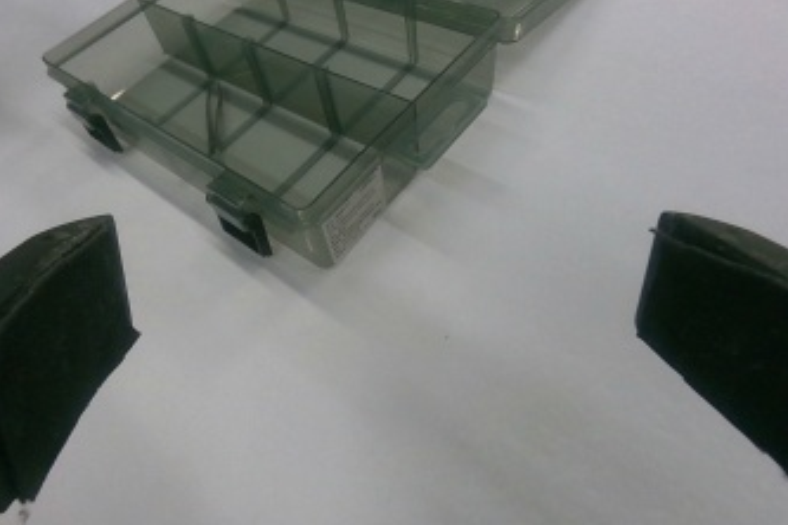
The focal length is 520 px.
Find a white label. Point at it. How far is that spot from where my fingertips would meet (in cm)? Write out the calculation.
Where the fingertips would meet: pixel (385, 270), depth ~ 11.2 cm
White label: pixel (365, 204), depth ~ 20.1 cm
Ahead = object depth - fingertip depth = 20.1 - 11.2 = 8.9 cm
Right of the fingertips ~ -0.1 cm
Down from the fingertips ~ -2.1 cm
Total distance = sqrt(ahead**2 + right**2 + down**2) = sqrt(8.9**2 + (-0.1)**2 + (-2.1)**2) = 9.1 cm
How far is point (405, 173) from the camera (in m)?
0.22
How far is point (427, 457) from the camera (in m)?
0.16
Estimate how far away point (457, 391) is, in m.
0.17
